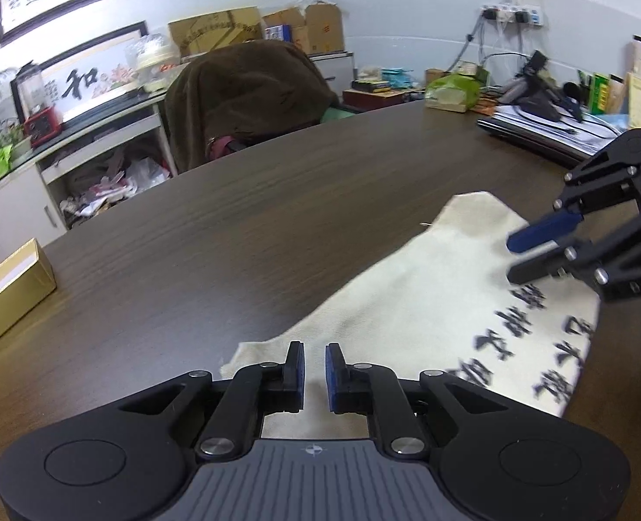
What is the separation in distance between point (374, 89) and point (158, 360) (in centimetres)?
138.8

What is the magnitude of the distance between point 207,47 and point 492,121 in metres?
1.92

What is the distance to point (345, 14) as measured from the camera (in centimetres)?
148.3

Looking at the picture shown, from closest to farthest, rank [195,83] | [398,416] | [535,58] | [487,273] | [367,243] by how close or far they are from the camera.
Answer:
[398,416]
[487,273]
[367,243]
[535,58]
[195,83]

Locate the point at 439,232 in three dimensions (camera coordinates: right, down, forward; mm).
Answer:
(99, -24, 258)

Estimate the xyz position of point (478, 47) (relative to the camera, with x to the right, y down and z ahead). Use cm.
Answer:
(65.6, -88.6, 100.8)

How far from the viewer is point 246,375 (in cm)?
9.1

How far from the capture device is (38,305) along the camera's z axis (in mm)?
255

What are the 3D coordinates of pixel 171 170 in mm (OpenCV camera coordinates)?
(-723, -443, 1413)

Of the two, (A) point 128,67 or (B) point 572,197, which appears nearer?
(B) point 572,197

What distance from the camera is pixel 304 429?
14.3cm

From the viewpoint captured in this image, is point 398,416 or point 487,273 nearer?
point 398,416

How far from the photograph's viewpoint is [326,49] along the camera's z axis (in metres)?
1.62

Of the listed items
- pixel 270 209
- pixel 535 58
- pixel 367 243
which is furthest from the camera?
pixel 535 58

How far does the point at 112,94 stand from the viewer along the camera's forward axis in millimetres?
1461

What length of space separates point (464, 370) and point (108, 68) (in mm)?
2186

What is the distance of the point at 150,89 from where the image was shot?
1.40 meters

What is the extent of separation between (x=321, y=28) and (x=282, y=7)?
46.1 cm

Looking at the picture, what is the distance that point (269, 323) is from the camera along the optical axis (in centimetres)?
22.0

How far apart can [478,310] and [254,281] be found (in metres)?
0.17

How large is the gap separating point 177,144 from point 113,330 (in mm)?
1039

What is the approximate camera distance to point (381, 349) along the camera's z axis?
184mm

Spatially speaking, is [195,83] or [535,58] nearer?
[535,58]
